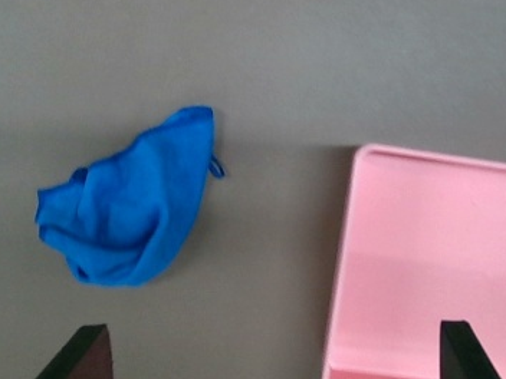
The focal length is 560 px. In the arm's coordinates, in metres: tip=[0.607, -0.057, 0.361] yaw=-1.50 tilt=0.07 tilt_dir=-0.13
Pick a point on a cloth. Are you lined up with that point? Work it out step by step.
Cloth: pixel (118, 220)
Going straight down, the gripper lands at: (292, 173)
Error right in the image ≈ -0.158 m
Error up in the image ≈ -0.038 m
Image right, in the arm's axes = (cos(yaw), sin(yaw)) = (cos(-1.50), sin(-1.50)) = (0.071, -0.997)
Image up, in the arm's axes = (-sin(yaw), cos(yaw)) = (0.997, 0.071)
Move = error right * image right + error up * image up = -0.158 * (0.071, -0.997) + (-0.038) * (0.997, 0.071) = (-0.049, 0.155) m
New position = tip + move = (0.607, -0.057) + (-0.049, 0.155) = (0.558, 0.098) m
Length of the move = sqrt((-0.049)^2 + 0.155^2) = 0.163 m
Lined up (within 0.02 m)? 0.163 >= 0.02, so no
